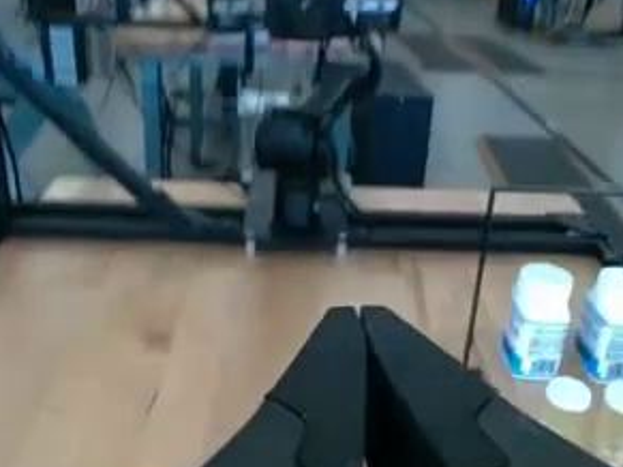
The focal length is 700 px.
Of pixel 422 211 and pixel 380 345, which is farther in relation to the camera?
pixel 422 211

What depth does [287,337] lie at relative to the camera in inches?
26.41

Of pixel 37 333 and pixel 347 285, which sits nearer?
pixel 37 333

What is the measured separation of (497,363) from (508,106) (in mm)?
4001

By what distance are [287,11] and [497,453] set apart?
61.6 cm

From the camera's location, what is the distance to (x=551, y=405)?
44.7 centimetres

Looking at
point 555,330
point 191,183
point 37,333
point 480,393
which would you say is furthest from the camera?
point 191,183

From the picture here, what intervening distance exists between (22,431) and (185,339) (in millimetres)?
170

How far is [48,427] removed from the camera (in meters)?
0.54

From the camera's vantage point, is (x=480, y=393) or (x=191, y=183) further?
(x=191, y=183)

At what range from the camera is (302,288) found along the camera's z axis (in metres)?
0.76

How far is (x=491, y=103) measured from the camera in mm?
4344

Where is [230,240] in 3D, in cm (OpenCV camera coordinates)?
(-9.9, 0.9, 84.2)

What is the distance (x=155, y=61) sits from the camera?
6.923 feet

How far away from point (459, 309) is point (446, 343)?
0.230 feet

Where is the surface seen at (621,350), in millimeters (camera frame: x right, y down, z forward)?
(238, 89, 532)

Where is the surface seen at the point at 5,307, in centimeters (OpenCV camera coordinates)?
(-30.9, 7.4, 69.5)

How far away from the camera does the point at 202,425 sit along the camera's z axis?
1.811 ft

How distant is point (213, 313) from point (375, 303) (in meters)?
0.17

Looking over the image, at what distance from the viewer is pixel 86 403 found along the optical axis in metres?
0.57

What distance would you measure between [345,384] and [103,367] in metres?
0.58

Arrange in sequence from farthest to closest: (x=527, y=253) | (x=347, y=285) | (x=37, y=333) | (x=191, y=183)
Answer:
(x=191, y=183) → (x=527, y=253) → (x=347, y=285) → (x=37, y=333)

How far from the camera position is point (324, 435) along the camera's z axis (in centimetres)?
6.5
